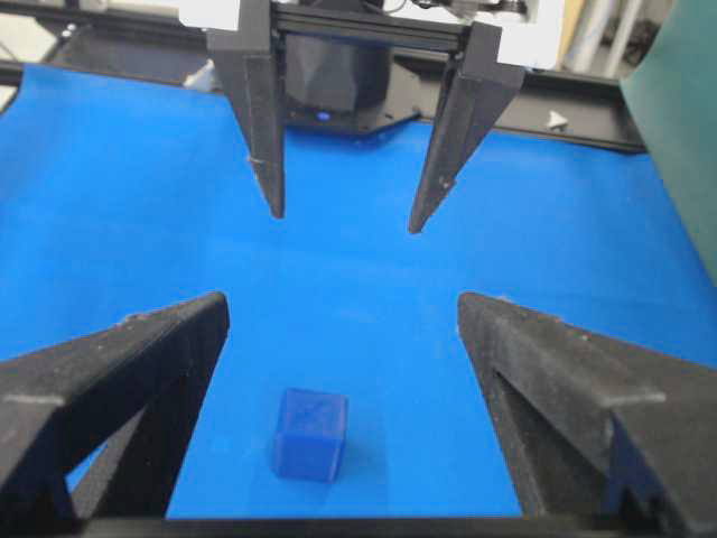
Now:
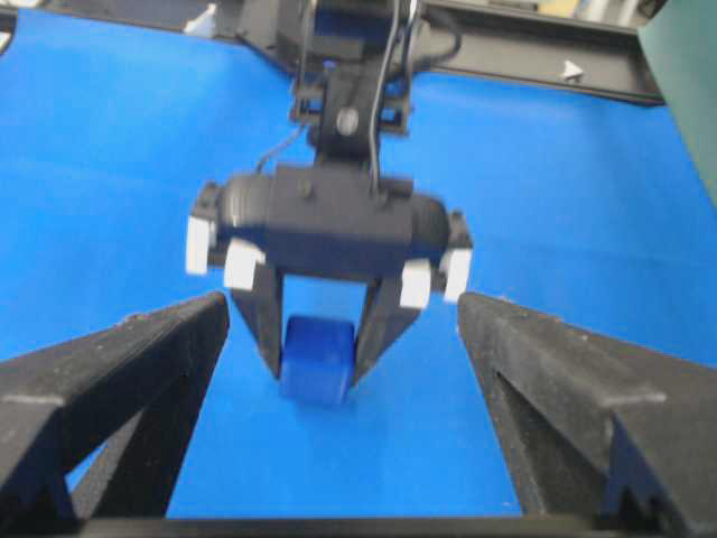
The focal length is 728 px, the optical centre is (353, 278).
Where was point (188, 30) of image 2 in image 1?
[188, 84]
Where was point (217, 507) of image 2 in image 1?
hidden
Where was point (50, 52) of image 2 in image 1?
[54, 105]
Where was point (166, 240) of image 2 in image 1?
[165, 287]
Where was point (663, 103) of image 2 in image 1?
[646, 151]
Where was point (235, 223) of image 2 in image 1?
moved
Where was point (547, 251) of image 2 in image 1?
[535, 295]
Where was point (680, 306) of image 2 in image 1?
[666, 348]
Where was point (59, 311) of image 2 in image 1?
hidden
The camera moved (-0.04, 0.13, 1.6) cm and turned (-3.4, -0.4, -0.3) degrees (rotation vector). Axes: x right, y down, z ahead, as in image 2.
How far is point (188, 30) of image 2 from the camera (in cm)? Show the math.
Match in image 1: (188, 84)
Lens distortion: small
Corrected for the turn = (188, 84) rotated by (3.4, 0.4, 0.3) degrees = (192, 36)
Parallax in y = 36 - 30 = 6 px, too small to triangulate
Estimated depth ~ 73.8 cm
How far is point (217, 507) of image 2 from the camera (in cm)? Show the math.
Match in image 1: hidden, so can't triangulate
Estimated depth ~ 39.3 cm
